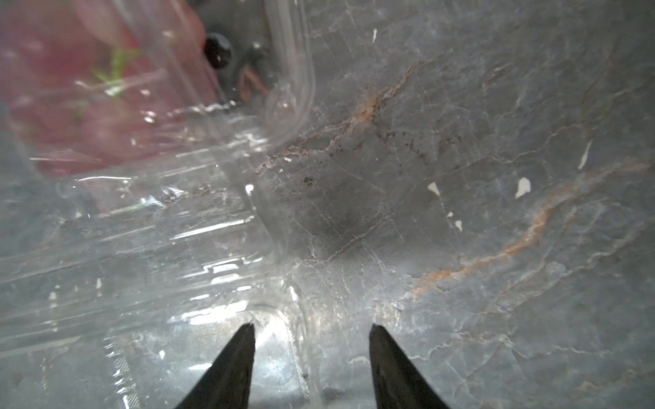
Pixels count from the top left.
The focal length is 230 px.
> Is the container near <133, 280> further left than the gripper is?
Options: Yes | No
Yes
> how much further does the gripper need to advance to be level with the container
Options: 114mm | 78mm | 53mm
53mm
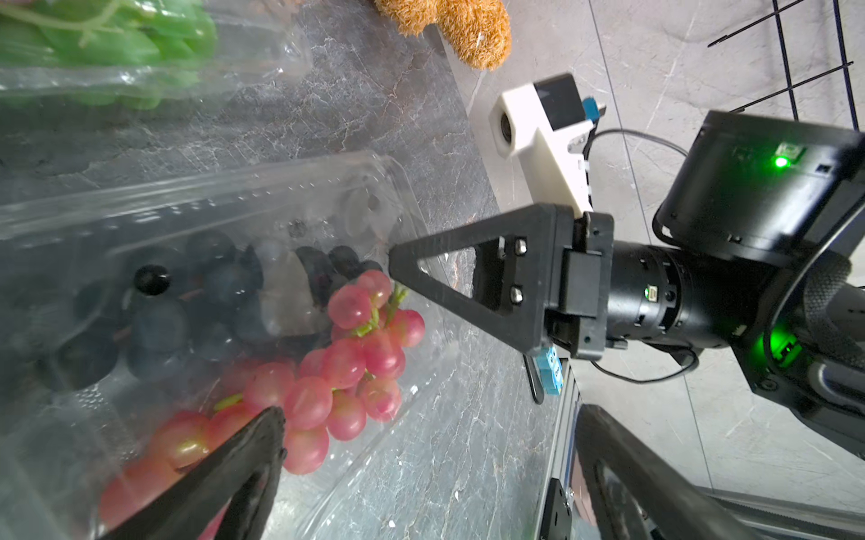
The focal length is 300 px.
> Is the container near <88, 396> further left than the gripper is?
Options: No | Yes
Yes
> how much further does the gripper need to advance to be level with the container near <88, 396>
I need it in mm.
15mm
